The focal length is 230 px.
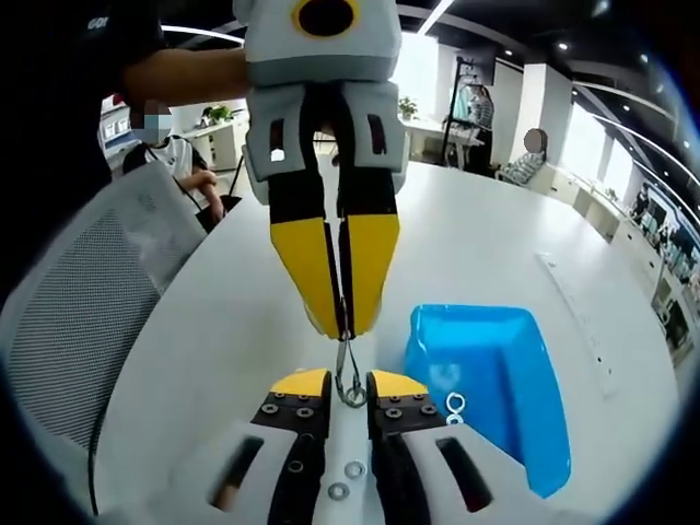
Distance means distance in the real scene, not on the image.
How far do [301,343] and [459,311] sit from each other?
13.8cm

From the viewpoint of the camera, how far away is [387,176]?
0.09 m

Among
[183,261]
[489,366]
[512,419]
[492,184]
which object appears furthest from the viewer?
[492,184]

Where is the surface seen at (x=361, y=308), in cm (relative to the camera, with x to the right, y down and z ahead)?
(0.4, 1.6, 8.6)

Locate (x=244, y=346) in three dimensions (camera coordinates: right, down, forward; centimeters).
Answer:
(-9.8, 7.3, 18.8)

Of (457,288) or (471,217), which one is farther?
(471,217)

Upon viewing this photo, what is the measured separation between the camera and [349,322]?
3.45 inches

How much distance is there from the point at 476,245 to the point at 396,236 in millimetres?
304

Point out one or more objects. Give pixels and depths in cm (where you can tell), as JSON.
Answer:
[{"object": "blue container", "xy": [515, 373], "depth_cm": 15.8}, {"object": "tweezers", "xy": [345, 359]}]

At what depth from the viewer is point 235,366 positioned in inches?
6.71

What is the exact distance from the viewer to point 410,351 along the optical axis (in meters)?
0.17

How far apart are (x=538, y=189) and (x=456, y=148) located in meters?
1.97

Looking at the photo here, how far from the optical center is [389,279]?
10.41 inches

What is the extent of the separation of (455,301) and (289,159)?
0.23 metres

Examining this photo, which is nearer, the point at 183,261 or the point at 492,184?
the point at 183,261

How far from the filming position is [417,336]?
151 mm

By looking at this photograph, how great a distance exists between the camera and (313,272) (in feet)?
0.27

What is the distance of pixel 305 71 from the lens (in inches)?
3.23
